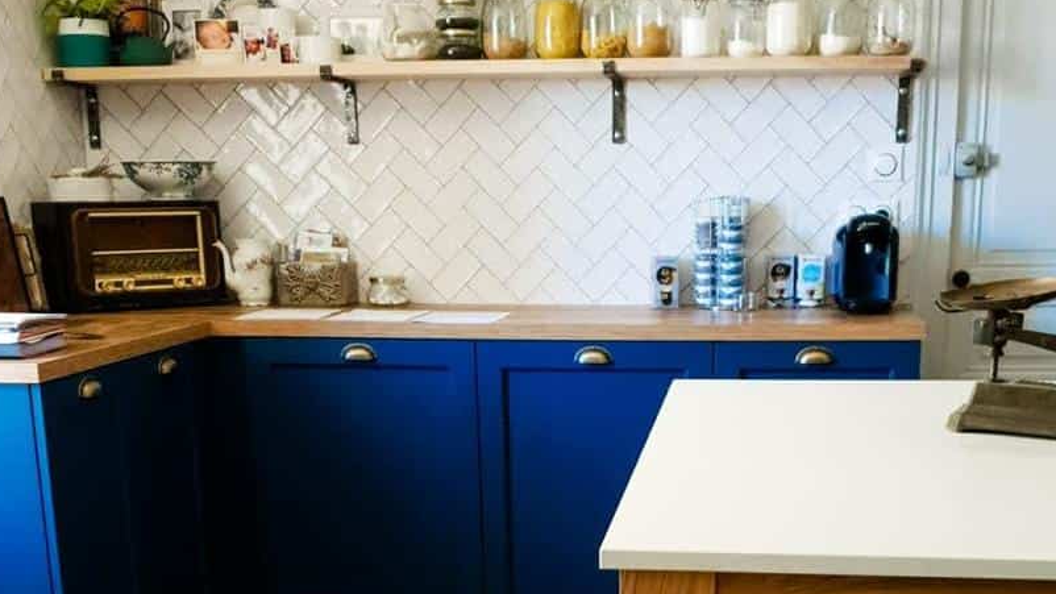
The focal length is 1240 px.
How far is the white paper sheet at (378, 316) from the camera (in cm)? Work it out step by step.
Endpoints: (337, 314), (420, 317)
Actual size: about 21.8 cm
Size in pixels = sqrt((420 - 337)^2 + (317 - 314)^2) = 83 px
Depth = focal length * actual size / size in pixels = 1240 * 21.8 / 83 = 325.7 cm
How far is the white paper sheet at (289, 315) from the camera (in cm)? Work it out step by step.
Endpoints: (238, 315), (339, 314)
Actual size: about 26.3 cm
Size in pixels = sqrt((339 - 238)^2 + (315 - 314)^2) = 101 px
Depth = focal length * actual size / size in pixels = 1240 * 26.3 / 101 = 322.9 cm
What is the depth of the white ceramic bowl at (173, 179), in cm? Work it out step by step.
Endpoints: (125, 175), (213, 175)
Actual size: about 24.8 cm
Size in pixels = 213 - 125 = 88 px
Depth = focal length * actual size / size in pixels = 1240 * 24.8 / 88 = 349.5 cm
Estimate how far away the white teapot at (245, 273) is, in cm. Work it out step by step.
Endpoints: (245, 239), (245, 308)
Actual size: about 19.6 cm
Size in pixels = 308 - 239 = 69 px
Depth = focal length * actual size / size in pixels = 1240 * 19.6 / 69 = 352.2 cm
